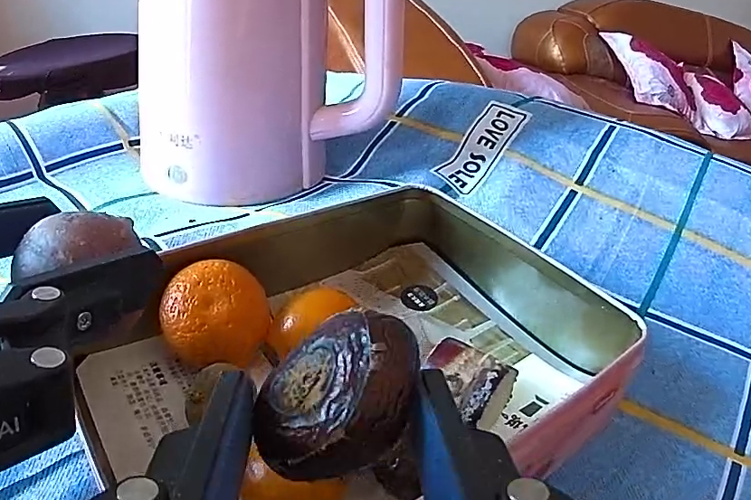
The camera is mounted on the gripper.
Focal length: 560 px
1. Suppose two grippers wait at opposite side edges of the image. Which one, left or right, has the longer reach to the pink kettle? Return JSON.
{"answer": "right"}
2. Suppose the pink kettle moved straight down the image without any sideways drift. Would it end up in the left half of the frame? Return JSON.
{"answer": "yes"}
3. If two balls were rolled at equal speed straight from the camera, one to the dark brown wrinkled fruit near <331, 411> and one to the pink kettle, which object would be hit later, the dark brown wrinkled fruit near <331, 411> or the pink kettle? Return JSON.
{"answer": "the pink kettle"}
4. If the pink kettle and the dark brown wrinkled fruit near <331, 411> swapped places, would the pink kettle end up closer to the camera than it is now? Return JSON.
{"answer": "yes"}
